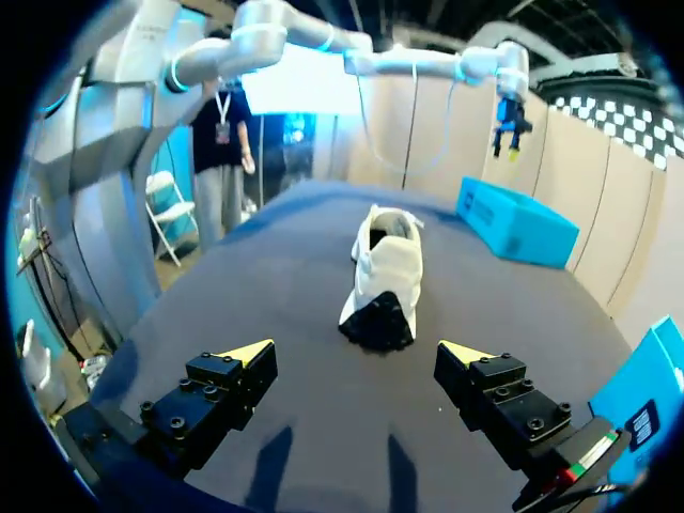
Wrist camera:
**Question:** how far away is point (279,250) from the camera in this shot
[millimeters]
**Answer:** 407 millimeters

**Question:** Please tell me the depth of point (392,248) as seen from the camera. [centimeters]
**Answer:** 20.0 centimeters

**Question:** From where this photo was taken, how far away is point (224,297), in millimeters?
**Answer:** 280 millimeters

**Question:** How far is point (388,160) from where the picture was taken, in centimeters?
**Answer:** 184.9 centimeters

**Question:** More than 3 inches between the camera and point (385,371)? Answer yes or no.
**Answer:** yes

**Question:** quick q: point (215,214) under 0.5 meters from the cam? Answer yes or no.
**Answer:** no

